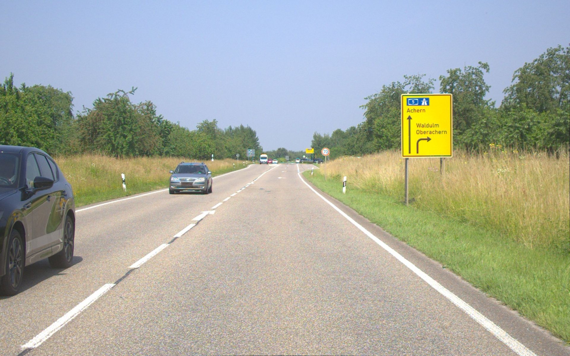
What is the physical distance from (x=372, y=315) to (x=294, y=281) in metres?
2.80

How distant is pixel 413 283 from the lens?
42.2ft

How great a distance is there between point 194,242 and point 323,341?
10233 millimetres

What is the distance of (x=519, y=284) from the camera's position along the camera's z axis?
1144 centimetres

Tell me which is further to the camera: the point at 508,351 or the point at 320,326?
the point at 320,326

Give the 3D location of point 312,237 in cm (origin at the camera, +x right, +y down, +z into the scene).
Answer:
(58, 125, 2012)

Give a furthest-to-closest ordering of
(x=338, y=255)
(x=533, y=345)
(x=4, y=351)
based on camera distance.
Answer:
(x=338, y=255) > (x=533, y=345) > (x=4, y=351)

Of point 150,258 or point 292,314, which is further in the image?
point 150,258

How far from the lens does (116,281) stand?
41.7ft

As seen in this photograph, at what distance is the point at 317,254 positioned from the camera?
1665 cm

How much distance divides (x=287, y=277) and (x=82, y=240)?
3061 millimetres

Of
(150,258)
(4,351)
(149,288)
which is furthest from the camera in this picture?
(150,258)

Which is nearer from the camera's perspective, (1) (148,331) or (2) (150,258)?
(1) (148,331)

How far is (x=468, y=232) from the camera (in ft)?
67.1

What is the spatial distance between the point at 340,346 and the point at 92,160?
4880 cm

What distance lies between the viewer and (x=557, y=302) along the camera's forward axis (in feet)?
33.4

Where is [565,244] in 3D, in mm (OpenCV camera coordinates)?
(4546, 1126, 16375)

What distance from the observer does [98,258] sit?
15.7 m

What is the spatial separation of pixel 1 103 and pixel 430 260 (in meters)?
55.5

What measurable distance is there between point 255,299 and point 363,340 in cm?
272

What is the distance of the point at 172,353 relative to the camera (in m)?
8.13

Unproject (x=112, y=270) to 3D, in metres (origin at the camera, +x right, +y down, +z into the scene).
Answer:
(-2.34, 1.31, 13.99)

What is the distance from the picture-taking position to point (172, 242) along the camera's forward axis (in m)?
18.5
